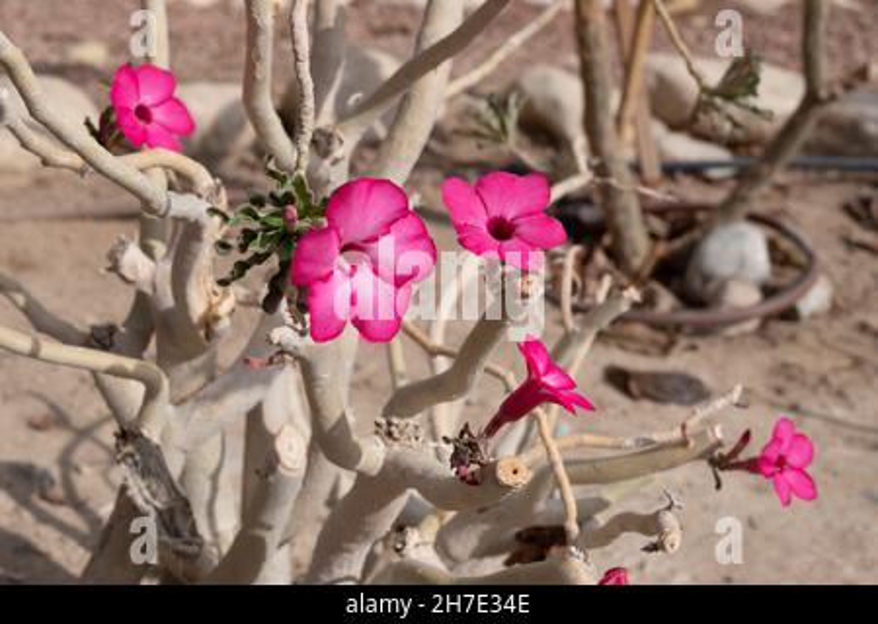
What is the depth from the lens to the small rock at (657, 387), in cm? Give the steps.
Opposite edges: (604, 379), (710, 389)
Real size across the view ≈ 27.7 cm
Size in the image = √((710 − 604)² + (389 − 379)²) = 106 px
Focal length ≈ 1350 px
Distance = focal length × real size / size in the image = 1350 × 27.7 / 106 = 352.8 cm
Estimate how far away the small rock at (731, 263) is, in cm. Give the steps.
Opposite edges: (686, 268), (771, 268)
Real size across the view ≈ 25.0 cm
Size in the image = 771 − 686 = 85 px
Distance = focal length × real size / size in the image = 1350 × 25.0 / 85 = 397.1 cm
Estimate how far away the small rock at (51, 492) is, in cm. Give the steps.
Opposite edges: (39, 493), (65, 493)
Real size across the view ≈ 5.3 cm
Size in the image = 65 − 39 = 26 px
Distance = focal length × real size / size in the image = 1350 × 5.3 / 26 = 275.2 cm
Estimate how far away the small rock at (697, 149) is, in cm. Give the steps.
Opposite edges: (653, 137), (735, 170)
Real size across the view ≈ 33.1 cm
Size in the image = √((735 − 653)² + (170 − 137)²) = 88 px
Distance = focal length × real size / size in the image = 1350 × 33.1 / 88 = 507.8 cm
